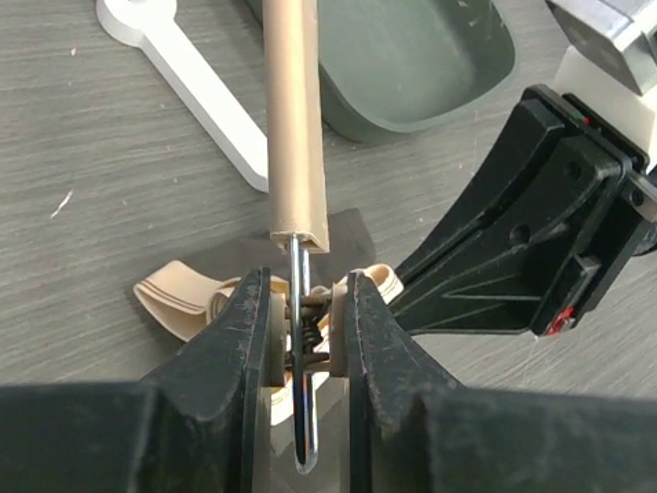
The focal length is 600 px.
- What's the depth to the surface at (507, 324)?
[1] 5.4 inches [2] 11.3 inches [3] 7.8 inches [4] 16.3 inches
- 2
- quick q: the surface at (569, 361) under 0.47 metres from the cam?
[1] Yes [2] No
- 2
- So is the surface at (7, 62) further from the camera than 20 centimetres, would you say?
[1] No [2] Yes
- 2
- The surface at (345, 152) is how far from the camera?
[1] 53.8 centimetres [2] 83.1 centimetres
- 1
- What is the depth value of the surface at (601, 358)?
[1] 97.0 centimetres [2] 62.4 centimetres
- 2
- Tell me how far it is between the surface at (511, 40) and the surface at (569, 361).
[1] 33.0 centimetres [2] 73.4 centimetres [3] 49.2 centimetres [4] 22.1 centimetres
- 1
